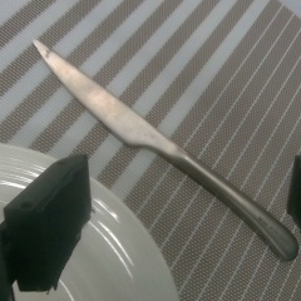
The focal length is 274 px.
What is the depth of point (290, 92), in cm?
23.2
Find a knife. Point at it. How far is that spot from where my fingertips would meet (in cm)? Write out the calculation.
Where the fingertips would meet: pixel (185, 166), depth ≈ 11.2 cm
Knife: pixel (161, 144), depth ≈ 19.3 cm
Forward = object depth − fingertip depth = 19.3 − 11.2 = 8.1 cm
Right of the fingertips ≈ -1.1 cm
Down from the fingertips ≈ -1.0 cm
Distance = √(forward² + right² + down²) = √(8.1² + (-1.1)² + (-1.0)²) = 8.2 cm
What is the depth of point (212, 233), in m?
0.189
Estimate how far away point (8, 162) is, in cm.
14.1
